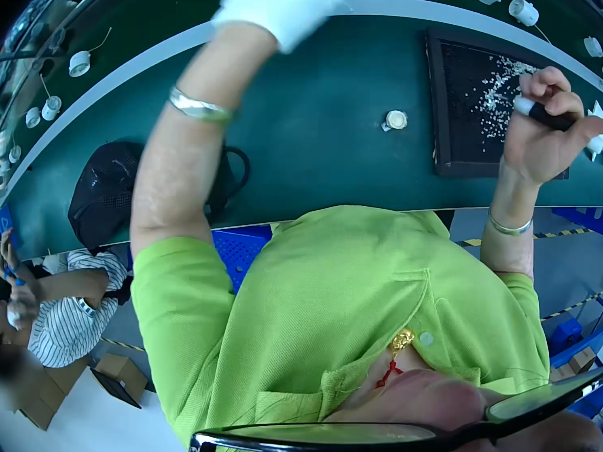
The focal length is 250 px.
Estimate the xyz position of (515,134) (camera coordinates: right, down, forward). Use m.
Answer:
(0.201, -0.095, 0.159)

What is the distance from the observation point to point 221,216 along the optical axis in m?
0.359

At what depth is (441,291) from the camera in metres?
0.183

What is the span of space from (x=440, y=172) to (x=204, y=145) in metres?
0.294

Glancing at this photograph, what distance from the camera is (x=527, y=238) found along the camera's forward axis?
213 millimetres

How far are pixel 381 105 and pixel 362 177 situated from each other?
0.108 meters

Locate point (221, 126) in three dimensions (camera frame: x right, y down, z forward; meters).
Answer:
(-0.066, -0.082, 0.185)

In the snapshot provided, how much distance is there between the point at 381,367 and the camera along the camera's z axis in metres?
0.156

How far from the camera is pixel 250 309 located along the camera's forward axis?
18.5 cm

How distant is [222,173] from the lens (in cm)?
34.6

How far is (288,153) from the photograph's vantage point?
1.092 ft

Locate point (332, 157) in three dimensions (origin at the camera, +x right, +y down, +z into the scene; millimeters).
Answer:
(41, -94, 329)

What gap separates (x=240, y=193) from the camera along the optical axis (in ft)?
1.154

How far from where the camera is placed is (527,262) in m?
0.225
